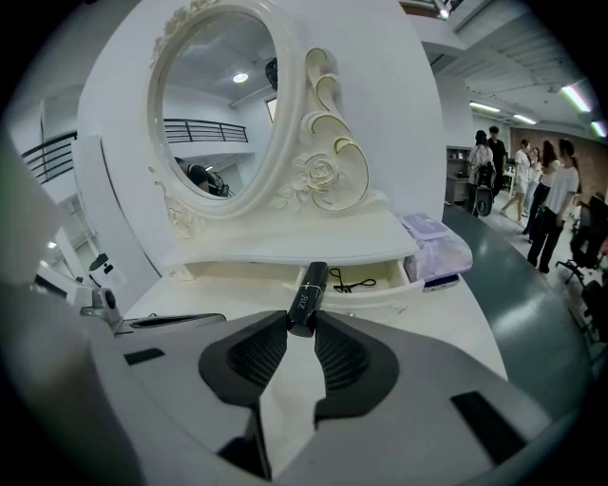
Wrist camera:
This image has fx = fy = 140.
Tell me the distance from the viewpoint to the point at (187,254). (Unit: cm) Round it.
36 centimetres.

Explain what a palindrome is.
A palindrome is a word or phrase that reads the same forwards and backwards, such as "level".

which of the point at (421,258) and the black makeup tube at (306,293) does the camera see from farther away
The point at (421,258).

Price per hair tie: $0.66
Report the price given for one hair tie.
$0.66

I want to know how far the open drawer at (380,297) is from the camera. (Unit: cm) Round it.
14 centimetres.

Tell me the distance between the camera and the point at (223,307). (Unit: cm) Round it.
27 centimetres.

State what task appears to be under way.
The gripper seems to be moving a small black cosmetic tube at a dressing table, perhaps into or out of the drawer.

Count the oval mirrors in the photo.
There is one oval mirror.

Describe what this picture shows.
A gripper holds a small black tube in front of a white dressing table with an ornate oval mirror and an open drawer, while several people stand in the background on the right.

